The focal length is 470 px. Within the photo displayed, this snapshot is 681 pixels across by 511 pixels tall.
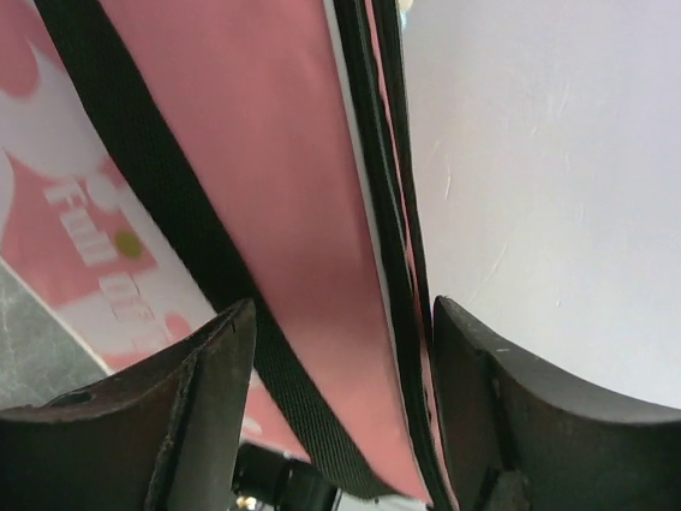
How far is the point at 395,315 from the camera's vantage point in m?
0.146

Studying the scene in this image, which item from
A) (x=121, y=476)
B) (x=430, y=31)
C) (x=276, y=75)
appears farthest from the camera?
(x=430, y=31)

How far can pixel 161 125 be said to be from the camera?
0.130 m

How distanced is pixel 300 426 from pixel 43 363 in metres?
0.266

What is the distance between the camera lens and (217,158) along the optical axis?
0.131 m

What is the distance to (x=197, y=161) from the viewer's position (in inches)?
5.25

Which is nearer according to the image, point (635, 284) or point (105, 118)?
point (105, 118)

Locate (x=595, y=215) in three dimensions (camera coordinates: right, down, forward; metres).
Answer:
(0.384, -0.060, 0.697)

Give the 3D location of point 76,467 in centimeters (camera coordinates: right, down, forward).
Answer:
(-3.0, 2.4, 5.3)

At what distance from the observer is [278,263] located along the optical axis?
0.469 feet

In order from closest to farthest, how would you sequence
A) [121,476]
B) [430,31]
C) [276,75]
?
[121,476] < [276,75] < [430,31]

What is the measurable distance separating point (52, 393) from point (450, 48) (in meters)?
0.708

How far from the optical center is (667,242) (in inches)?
26.18

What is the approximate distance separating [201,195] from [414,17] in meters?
0.748

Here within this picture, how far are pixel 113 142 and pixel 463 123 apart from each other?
69.6cm

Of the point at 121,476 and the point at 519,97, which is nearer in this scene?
the point at 121,476

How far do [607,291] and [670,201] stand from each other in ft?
0.510

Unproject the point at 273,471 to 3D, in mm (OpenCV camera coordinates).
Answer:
(-87, 280, 610)

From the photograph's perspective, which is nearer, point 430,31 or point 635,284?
point 635,284

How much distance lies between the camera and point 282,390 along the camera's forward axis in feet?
0.594

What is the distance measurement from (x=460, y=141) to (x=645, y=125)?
263 millimetres

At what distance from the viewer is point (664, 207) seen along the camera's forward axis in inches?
26.00

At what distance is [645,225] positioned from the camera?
0.673 m
